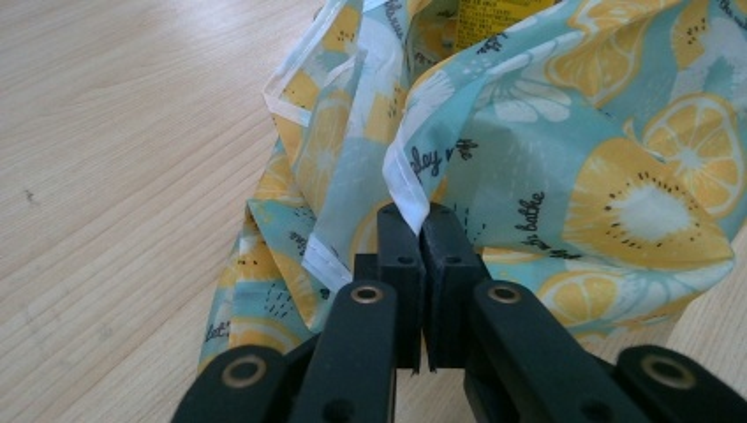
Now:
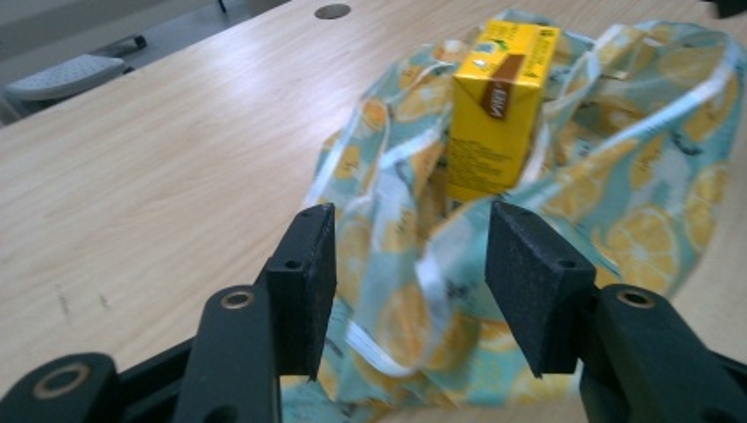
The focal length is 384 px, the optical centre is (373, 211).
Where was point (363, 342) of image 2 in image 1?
moved
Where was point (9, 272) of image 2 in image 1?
out of view
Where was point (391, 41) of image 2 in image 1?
out of view
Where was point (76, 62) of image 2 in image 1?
out of view
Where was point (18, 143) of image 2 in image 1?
out of view
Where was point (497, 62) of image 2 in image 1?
out of view
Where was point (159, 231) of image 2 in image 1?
[102, 121]
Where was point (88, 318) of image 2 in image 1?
[10, 214]
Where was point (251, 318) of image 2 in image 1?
on the gripper
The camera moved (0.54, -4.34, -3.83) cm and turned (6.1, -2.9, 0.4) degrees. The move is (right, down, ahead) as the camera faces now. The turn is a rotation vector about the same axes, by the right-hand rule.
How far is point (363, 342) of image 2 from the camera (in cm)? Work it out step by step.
Same point in image 1: it moved, so can't triangulate
Depth ≈ 16.6 cm
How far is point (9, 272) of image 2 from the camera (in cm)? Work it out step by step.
Same point in image 1: out of view, so can't triangulate
Depth ≈ 27.0 cm
